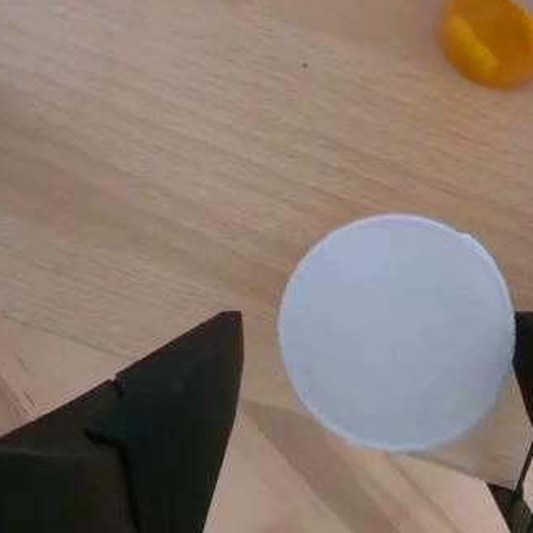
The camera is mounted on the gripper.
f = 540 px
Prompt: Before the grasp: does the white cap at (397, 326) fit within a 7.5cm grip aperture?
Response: yes

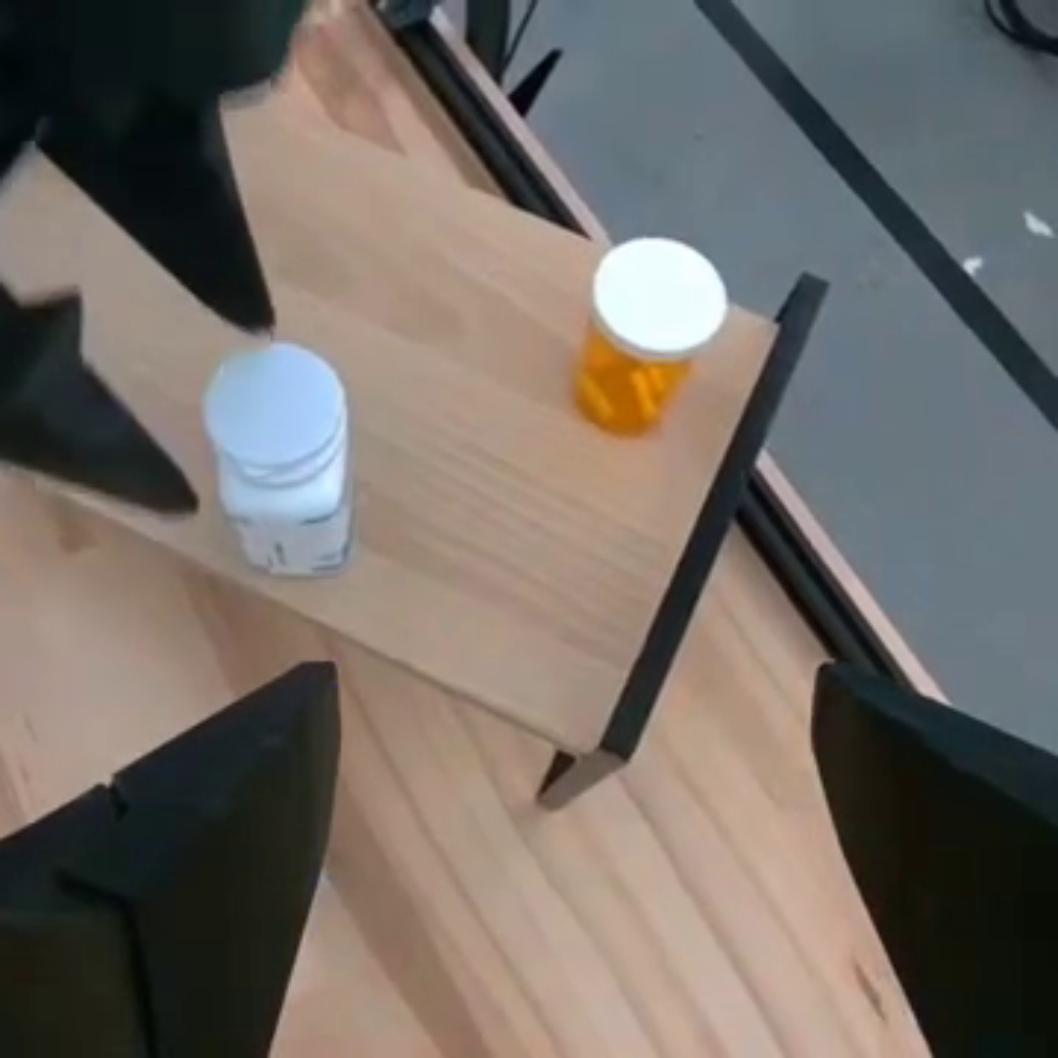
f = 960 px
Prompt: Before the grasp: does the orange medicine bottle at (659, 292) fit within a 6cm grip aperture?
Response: yes

